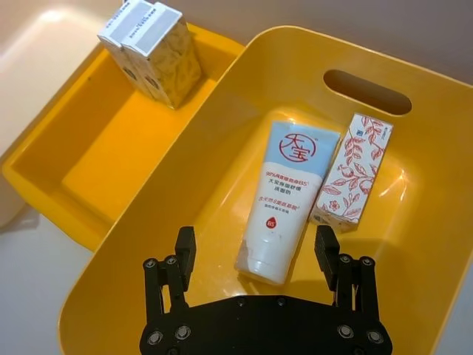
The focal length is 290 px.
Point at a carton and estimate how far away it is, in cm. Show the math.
Pixel: (352, 168)
Edges: (332, 164), (374, 181)
Apparent span = sqrt((374 - 332)^2 + (181 - 164)^2) = 45 px
Physical span: about 3.7 cm
Depth = focal length * physical span / apparent span = 290 * 3.7 / 45 = 23.8 cm
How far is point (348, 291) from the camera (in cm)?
13.3
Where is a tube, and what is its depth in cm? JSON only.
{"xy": [284, 199], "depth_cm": 27.2}
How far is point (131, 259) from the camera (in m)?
0.234
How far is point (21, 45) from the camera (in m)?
0.458
